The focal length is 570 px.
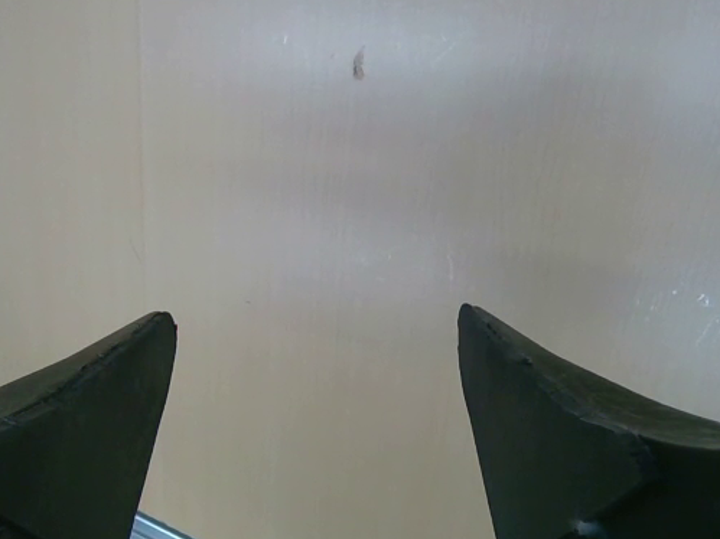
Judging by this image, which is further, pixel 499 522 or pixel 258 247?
pixel 258 247

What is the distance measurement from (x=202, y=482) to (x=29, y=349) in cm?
17.6

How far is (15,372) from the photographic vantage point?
1.482 ft

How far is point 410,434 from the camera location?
31.5 cm

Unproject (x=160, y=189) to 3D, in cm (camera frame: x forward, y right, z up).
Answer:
(33.7, -12.0, 4.8)

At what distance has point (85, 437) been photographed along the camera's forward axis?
9.5 centimetres

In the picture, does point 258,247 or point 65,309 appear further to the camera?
point 65,309

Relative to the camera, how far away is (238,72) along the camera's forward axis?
11.58 inches

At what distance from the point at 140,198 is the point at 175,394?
0.437 feet

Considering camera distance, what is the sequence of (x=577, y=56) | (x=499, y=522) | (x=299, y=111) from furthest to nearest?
1. (x=299, y=111)
2. (x=577, y=56)
3. (x=499, y=522)

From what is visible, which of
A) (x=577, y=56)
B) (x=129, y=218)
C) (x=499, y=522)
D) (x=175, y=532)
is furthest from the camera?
(x=175, y=532)

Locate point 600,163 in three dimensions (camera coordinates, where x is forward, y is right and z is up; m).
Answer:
(0.239, 0.100, 0.044)

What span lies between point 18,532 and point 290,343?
25.5 centimetres

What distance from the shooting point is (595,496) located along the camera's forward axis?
74 mm

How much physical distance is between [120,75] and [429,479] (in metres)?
0.291

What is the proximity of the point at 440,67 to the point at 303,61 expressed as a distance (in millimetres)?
70

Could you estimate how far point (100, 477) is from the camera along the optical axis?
0.102 metres

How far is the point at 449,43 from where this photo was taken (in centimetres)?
24.9

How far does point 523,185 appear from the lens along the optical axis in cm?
25.4

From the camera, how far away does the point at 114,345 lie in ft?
0.370

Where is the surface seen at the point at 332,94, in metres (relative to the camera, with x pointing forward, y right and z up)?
(0.277, -0.014, 0.086)

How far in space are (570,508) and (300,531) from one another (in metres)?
0.325

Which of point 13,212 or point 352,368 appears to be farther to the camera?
point 13,212
